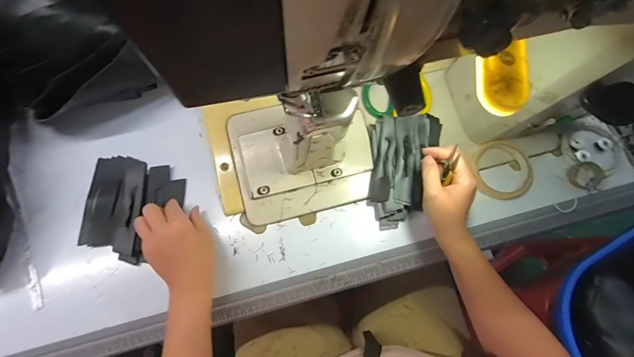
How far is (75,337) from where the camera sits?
0.421m

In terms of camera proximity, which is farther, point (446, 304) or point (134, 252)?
point (446, 304)

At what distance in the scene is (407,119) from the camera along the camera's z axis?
47.2 centimetres

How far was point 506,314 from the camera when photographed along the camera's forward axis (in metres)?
0.405

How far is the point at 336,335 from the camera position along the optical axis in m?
0.579

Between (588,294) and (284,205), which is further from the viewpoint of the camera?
(588,294)

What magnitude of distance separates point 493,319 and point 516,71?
1.048ft

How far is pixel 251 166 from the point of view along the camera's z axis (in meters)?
0.481

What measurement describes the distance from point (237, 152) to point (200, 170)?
2.51 inches

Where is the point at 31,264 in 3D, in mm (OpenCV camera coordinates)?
(-394, 118, 445)

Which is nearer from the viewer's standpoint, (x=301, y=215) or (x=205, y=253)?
(x=205, y=253)

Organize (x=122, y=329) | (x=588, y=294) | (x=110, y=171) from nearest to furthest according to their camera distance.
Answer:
(x=122, y=329), (x=110, y=171), (x=588, y=294)

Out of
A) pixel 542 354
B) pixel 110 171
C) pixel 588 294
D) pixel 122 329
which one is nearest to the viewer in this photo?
pixel 542 354

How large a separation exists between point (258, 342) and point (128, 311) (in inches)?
8.19

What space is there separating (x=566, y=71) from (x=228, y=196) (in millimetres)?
439

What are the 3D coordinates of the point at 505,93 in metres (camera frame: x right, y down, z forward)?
(0.129, -0.058, 0.221)

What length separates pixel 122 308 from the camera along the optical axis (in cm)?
43.5

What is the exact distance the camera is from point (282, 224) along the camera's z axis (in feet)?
1.554

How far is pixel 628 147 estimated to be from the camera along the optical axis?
520mm

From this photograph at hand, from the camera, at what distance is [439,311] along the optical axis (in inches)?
21.74

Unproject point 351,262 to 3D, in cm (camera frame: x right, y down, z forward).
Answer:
(4.9, 12.1, 46.2)

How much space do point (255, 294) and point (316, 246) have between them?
10.8 centimetres

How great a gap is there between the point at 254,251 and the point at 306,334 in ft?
0.635
